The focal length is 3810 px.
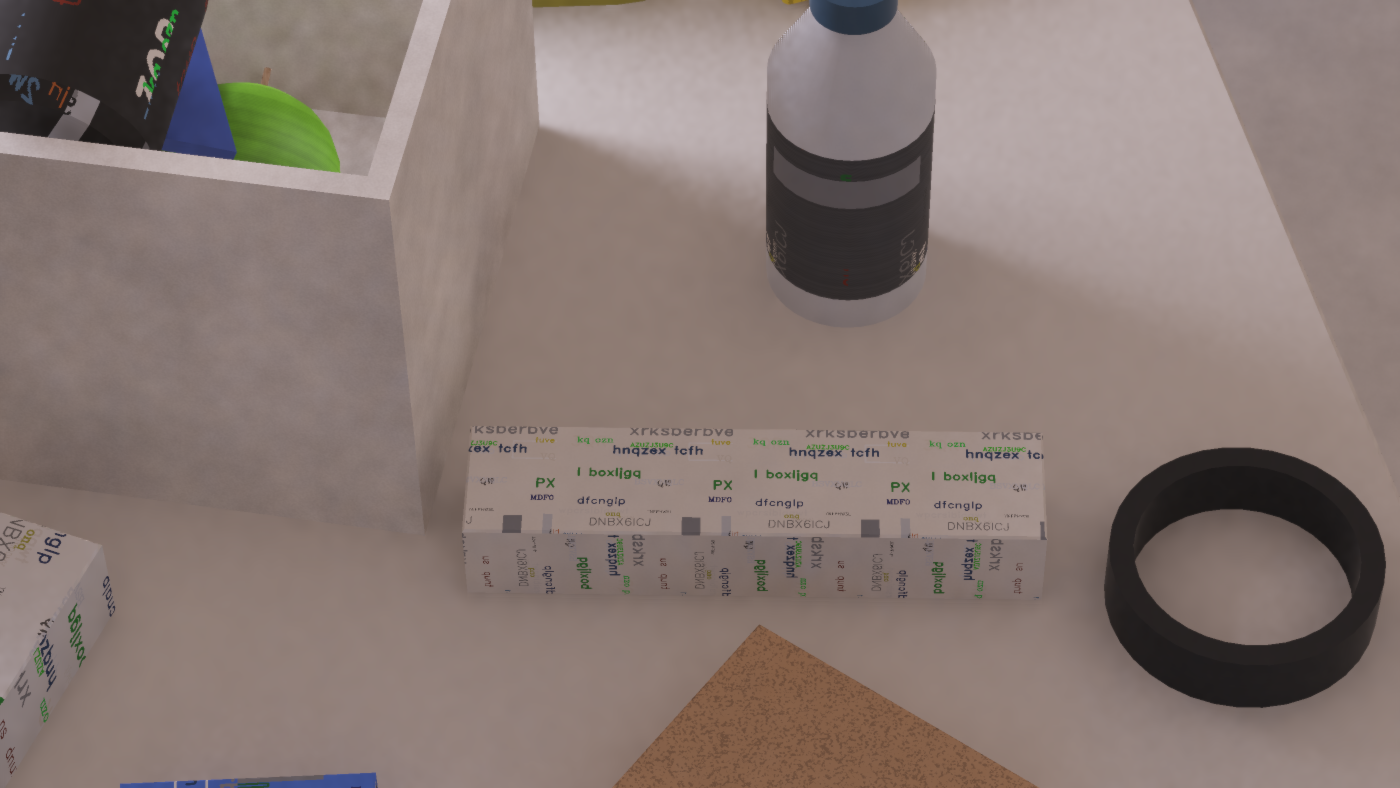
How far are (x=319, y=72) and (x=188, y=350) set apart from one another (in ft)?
0.658

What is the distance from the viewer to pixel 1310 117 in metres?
2.454

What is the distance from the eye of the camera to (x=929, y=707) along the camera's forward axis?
1.268 m

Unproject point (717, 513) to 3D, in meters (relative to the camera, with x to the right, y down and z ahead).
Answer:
(0.006, 0.040, 1.277)

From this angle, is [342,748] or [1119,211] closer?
[342,748]

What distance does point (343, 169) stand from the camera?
1.425 m

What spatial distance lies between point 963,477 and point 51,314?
0.309 metres

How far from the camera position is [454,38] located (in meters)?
1.258

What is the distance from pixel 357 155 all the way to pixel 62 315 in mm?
200

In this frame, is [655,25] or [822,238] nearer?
[822,238]

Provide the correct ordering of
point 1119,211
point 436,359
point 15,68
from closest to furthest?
point 15,68
point 436,359
point 1119,211

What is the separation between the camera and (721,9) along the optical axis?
1.482m

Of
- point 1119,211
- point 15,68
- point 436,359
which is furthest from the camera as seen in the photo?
point 1119,211

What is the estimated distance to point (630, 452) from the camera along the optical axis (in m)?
1.295

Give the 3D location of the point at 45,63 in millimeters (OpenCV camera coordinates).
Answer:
(-207, -105, 1208)

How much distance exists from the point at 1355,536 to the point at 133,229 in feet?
1.375

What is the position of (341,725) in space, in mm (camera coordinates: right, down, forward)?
(-119, 110, 1266)

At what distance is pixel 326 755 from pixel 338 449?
105 mm

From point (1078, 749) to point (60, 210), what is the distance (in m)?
0.375

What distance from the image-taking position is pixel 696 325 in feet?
4.519

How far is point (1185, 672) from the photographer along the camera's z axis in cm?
126.2

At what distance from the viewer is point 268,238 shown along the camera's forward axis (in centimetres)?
121.1
